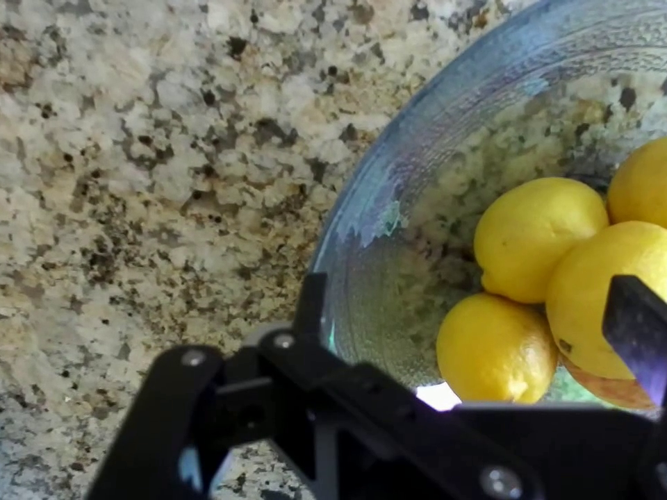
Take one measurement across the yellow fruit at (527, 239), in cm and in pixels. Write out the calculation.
Real size ≈ 6.8 cm
Opposite edges: (485, 289), (577, 181)
Size in pixels = √((577 - 485)² + (289 - 181)²) = 142 px
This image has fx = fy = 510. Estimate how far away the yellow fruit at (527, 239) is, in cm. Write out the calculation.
Distance = focal length · real size / size in pixels = 510 · 6.8 / 142 = 24.4 cm
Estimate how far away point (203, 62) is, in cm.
24.4
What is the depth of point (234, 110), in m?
0.255
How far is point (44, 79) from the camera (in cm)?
24.3
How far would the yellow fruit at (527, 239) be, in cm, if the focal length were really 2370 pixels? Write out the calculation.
Distance = focal length · real size / size in pixels = 2370 · 6.8 / 142 = 113.5 cm
